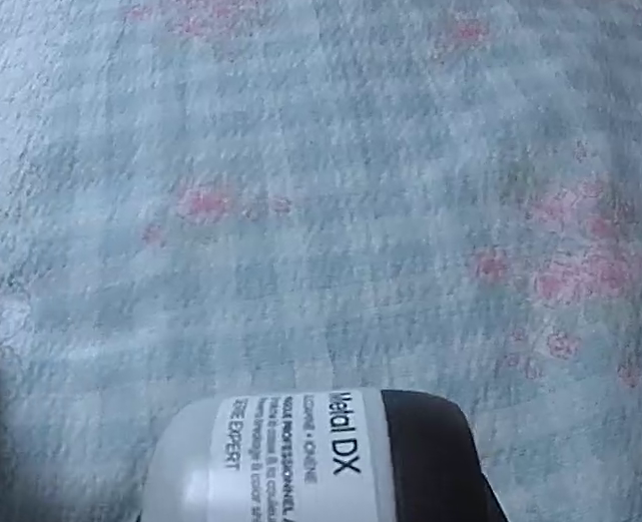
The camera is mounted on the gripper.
point x=131, y=358 depth (cm): 13.4
viewer distance to the quilt located at x=418, y=151 (cm): 16.7
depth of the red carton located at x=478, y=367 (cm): Can't see any red carton
